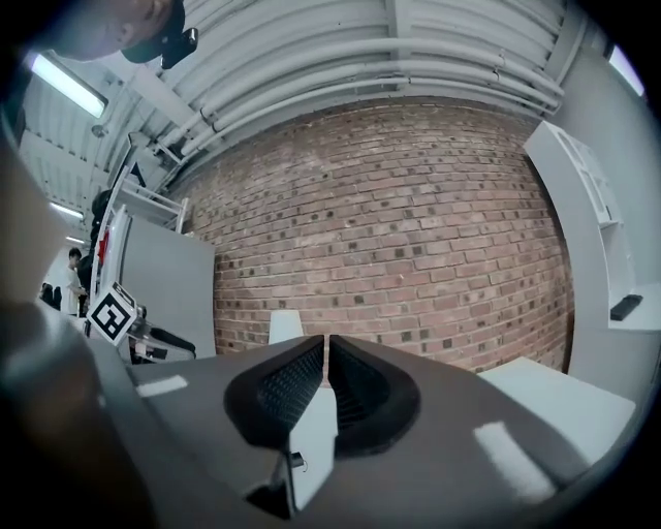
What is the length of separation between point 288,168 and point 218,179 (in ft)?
2.34

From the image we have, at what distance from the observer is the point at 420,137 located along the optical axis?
704mm

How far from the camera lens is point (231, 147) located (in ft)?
3.75

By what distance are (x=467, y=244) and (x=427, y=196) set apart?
0.29 meters

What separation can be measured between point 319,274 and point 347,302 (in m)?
0.18

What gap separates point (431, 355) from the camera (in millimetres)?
521

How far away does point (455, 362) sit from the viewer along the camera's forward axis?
483mm

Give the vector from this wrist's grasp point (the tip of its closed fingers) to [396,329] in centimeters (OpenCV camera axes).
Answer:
(28.9, 24.2, 47.6)

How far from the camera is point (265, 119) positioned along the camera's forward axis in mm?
1033

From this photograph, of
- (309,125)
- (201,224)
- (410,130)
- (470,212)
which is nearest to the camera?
(470,212)

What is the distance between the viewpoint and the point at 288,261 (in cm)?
75.8

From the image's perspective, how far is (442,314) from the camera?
1.786 ft

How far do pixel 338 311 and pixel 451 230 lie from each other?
628mm

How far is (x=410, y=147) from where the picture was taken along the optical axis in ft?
2.33

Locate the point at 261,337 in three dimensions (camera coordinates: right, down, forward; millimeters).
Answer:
(-340, 411, 719)

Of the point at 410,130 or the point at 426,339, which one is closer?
the point at 426,339

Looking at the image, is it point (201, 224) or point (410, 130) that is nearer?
point (410, 130)

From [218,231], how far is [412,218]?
1.17 m

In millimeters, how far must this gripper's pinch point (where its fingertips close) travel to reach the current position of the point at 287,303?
661

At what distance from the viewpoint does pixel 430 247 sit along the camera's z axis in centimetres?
60.8

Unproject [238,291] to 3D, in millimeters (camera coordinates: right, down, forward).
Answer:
(-509, 194, 806)

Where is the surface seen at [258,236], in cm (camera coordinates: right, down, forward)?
(-39.0, -12.2, 83.5)

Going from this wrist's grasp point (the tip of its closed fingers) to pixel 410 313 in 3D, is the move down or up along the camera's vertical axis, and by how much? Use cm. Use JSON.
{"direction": "down", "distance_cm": 17.8}

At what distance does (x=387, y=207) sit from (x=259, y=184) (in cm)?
79.5

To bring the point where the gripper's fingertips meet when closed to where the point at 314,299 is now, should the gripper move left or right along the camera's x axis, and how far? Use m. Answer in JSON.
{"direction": "left", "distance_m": 0.054}

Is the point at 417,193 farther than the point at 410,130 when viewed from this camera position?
No

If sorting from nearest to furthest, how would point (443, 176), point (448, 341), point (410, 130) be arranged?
1. point (448, 341)
2. point (443, 176)
3. point (410, 130)
